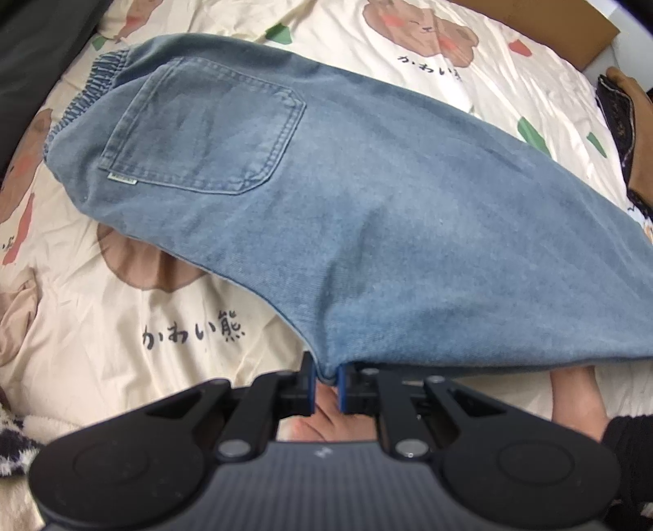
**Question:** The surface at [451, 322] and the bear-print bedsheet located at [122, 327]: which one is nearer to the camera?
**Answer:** Measured from the camera, the closer of the surface at [451, 322] and the bear-print bedsheet located at [122, 327] is the surface at [451, 322].

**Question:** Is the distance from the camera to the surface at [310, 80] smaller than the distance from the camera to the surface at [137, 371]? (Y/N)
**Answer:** N

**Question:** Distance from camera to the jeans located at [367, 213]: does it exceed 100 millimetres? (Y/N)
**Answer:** Y

